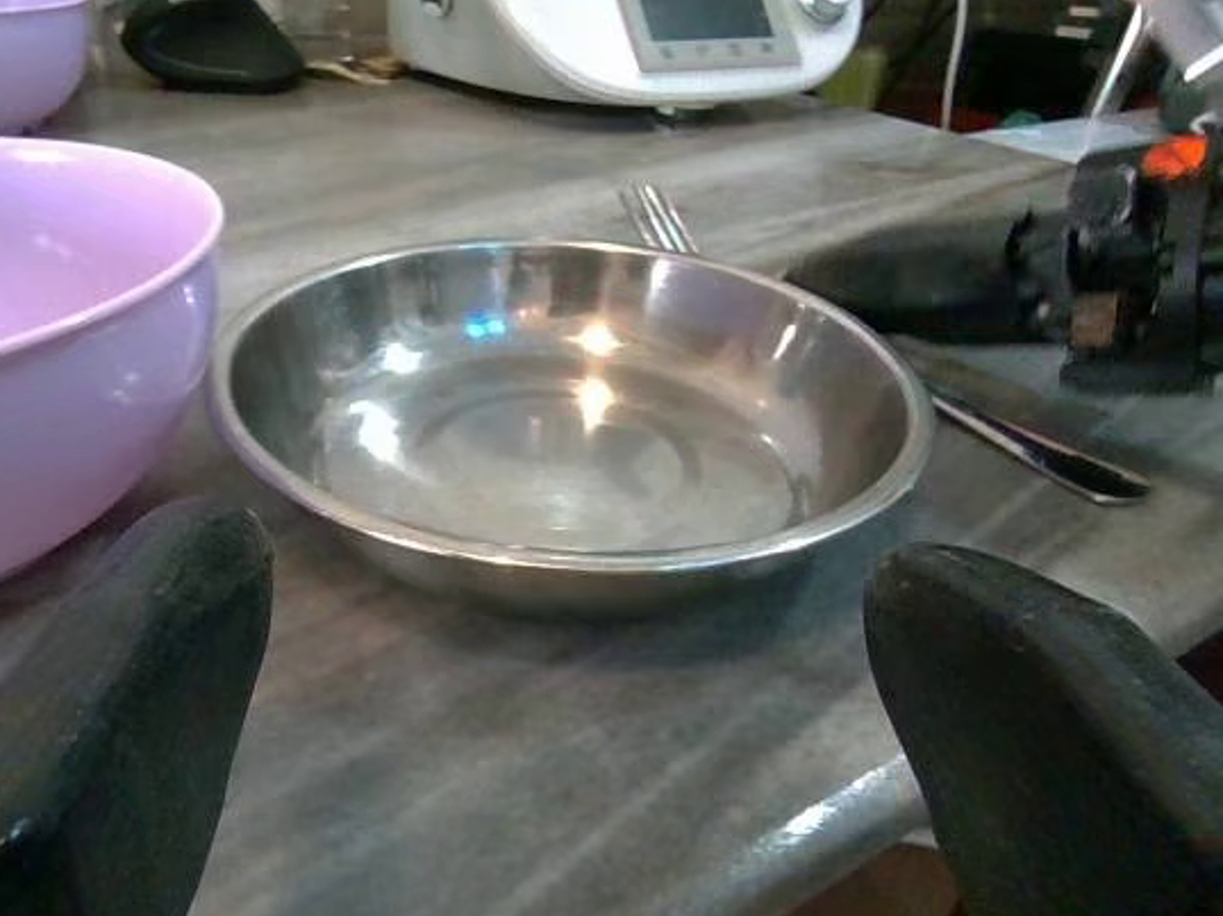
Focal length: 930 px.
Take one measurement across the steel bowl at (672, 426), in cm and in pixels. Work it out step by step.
Actual size ≈ 15.1 cm
Endpoints: (219, 426), (933, 426)
Size in pixels = 933 - 219 = 714 px
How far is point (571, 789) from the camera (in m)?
0.155
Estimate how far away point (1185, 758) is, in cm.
6.3
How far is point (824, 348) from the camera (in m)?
0.242
